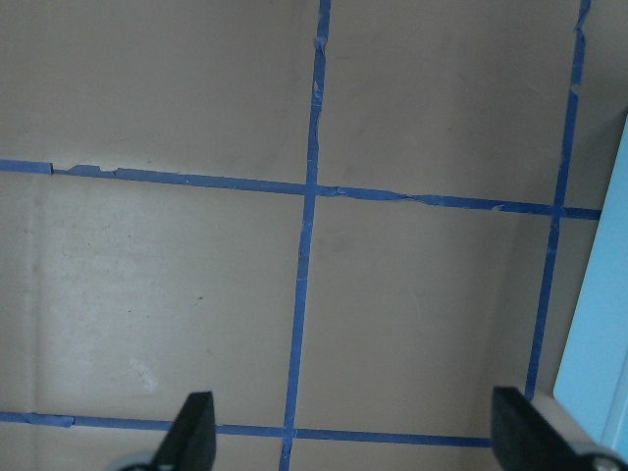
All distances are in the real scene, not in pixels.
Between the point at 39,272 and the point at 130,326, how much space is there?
0.315 feet

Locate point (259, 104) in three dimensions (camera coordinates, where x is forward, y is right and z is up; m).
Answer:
(0.409, -0.051, 0.118)

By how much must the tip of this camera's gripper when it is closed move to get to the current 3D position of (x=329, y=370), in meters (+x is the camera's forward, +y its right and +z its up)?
(0.285, 0.001, -0.074)

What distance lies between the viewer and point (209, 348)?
0.437m

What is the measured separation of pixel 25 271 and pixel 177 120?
198 mm

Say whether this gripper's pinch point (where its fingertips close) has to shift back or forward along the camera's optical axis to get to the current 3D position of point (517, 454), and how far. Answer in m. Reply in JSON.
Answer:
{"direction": "back", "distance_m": 0.034}

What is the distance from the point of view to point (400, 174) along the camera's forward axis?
1.390ft

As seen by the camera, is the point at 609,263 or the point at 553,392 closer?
the point at 609,263

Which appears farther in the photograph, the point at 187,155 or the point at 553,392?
the point at 553,392

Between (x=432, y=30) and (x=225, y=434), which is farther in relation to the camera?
(x=225, y=434)

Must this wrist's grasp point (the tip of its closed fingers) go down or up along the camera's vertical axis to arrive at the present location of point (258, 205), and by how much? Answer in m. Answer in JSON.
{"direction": "up", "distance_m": 0.085}

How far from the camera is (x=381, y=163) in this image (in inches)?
16.60

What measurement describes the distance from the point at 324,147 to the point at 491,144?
0.509 ft

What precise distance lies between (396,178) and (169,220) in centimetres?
21.3

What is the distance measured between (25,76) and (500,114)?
427 mm

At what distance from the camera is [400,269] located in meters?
0.436

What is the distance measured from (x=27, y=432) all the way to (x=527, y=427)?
1.587ft

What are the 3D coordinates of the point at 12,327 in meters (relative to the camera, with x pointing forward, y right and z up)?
(0.425, -0.284, -0.086)

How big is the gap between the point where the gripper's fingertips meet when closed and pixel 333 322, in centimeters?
28.0

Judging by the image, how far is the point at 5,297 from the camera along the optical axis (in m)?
0.421

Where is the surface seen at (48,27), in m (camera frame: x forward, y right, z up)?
(0.393, -0.232, 0.180)

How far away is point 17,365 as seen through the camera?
1.411 ft

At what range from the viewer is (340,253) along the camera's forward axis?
43.1 centimetres

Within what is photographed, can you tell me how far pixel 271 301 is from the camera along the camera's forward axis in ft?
1.423

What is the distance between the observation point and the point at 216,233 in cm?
42.3
